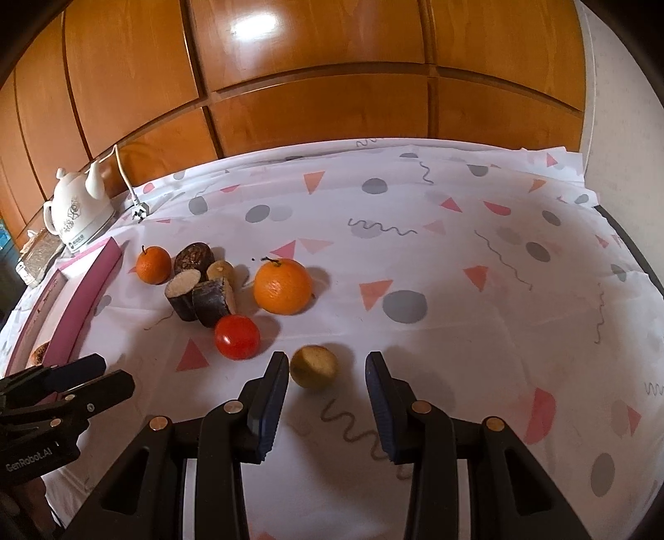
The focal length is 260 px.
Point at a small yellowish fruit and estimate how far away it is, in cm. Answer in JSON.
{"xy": [313, 366], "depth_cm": 12.3}
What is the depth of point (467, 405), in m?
0.111
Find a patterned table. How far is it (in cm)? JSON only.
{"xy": [456, 290], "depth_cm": 16.6}
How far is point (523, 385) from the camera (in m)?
0.109
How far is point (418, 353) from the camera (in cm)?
13.8
